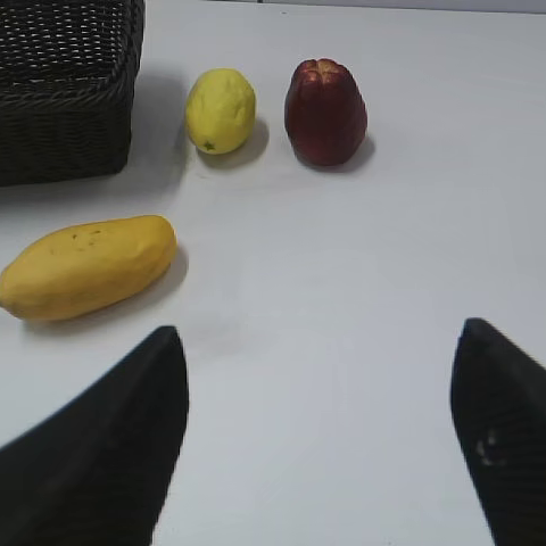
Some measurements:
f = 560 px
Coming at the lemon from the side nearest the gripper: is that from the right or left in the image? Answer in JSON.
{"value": "right"}
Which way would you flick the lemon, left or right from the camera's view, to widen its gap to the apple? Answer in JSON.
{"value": "left"}
